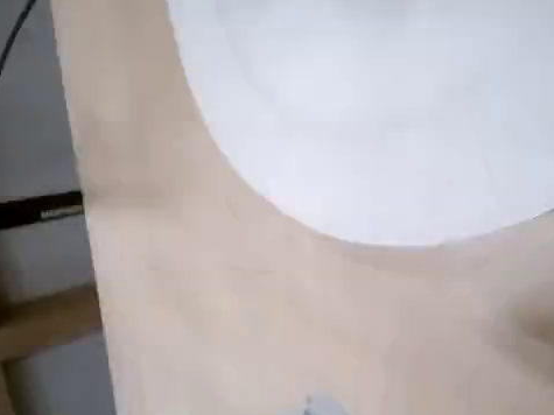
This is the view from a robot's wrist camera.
Operator: Camera-to-spot at pixel x=380, y=387 range in m? Return JSON.
Robot: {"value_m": 0.15}
Operator: Compute the depth of the spot at pixel x=502, y=299 in camera coordinates. Report lengths in m. Return JSON.
Robot: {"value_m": 0.11}
Operator: what is distance of the spot at pixel x=441, y=319 to the camera
Report lengths in m. Return JSON.
Robot: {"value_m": 0.13}
